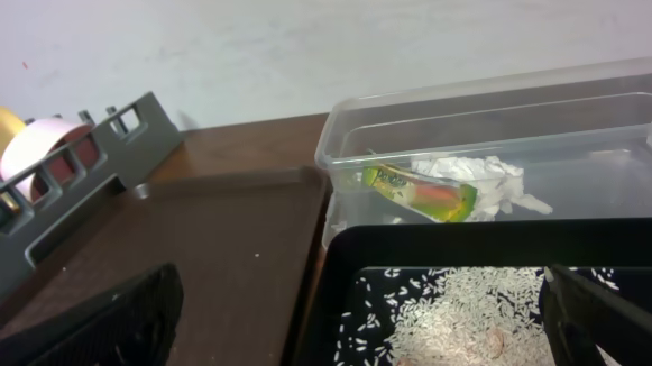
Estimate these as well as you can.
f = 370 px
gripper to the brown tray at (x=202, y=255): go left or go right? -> left
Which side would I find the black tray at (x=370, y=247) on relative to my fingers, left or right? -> right
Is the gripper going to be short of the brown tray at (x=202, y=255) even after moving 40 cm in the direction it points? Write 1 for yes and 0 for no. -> 0
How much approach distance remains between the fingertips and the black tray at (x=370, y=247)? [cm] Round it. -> 18 cm
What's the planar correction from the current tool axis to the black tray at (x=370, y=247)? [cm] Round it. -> 1 cm right; 12 cm down
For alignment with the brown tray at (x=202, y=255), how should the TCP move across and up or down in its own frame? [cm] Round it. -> 16 cm left; 17 cm down
